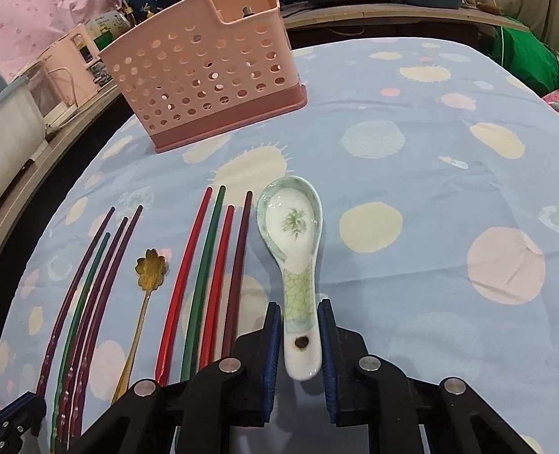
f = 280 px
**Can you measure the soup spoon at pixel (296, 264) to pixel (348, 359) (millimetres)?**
65 millimeters

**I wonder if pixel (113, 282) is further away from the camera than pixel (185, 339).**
yes

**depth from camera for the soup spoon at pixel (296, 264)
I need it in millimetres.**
136 millimeters

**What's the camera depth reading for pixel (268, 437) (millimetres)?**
94 millimeters

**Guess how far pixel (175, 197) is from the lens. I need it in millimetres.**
224 millimeters

